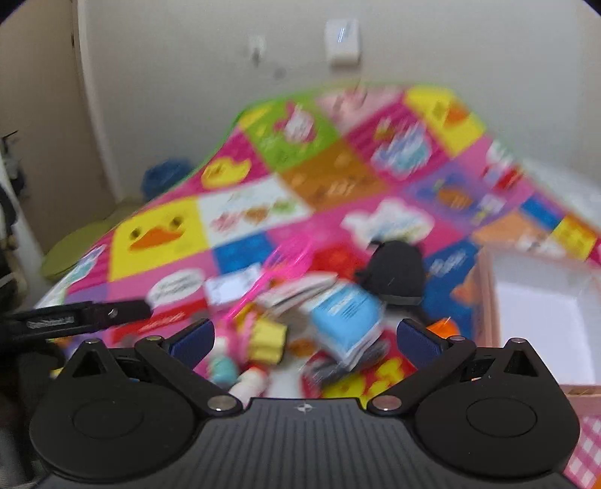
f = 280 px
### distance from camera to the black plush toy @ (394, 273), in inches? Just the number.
11.6

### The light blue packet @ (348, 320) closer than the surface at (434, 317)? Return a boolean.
true

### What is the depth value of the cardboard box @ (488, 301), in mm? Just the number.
242

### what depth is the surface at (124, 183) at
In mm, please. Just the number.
1958

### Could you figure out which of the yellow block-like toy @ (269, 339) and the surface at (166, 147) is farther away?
surface at (166, 147)

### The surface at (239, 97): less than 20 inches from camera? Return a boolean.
false

